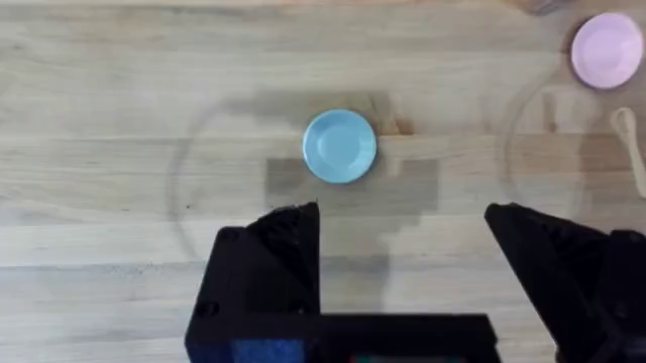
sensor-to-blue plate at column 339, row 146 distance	40.2 cm
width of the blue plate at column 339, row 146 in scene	8.1 cm
